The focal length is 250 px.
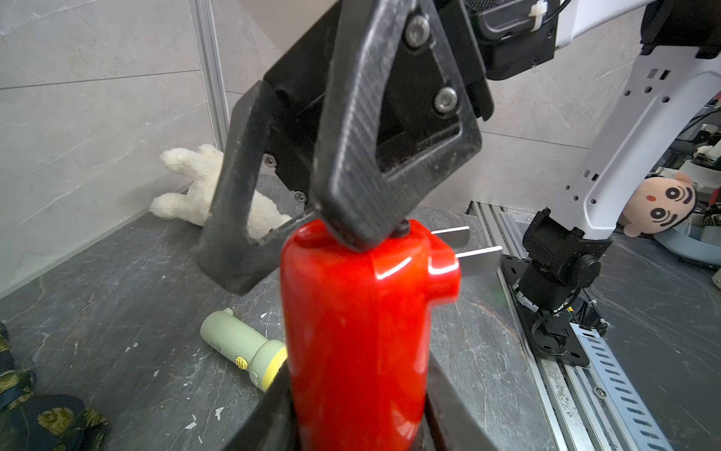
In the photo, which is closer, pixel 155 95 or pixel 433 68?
pixel 433 68

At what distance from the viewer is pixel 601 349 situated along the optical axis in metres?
0.37

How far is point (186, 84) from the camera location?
60.2 cm

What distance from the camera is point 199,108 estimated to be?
645 millimetres

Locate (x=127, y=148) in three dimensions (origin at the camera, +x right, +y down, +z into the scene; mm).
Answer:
(-458, -122, 496)

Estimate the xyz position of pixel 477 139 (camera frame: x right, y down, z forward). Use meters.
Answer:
(0.041, -0.025, 0.089)

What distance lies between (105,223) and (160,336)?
0.30m

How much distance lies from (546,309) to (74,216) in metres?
0.79

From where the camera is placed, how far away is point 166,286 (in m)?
0.38

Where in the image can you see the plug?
(440, 254)

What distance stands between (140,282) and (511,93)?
79.7cm

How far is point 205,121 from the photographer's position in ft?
2.20

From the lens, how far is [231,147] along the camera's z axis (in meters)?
0.10

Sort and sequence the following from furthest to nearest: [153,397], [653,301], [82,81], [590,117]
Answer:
[590,117]
[653,301]
[82,81]
[153,397]

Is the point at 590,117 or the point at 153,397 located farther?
the point at 590,117

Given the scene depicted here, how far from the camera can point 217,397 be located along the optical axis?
27.2 cm

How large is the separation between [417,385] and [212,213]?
0.07 m

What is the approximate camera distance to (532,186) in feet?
2.20
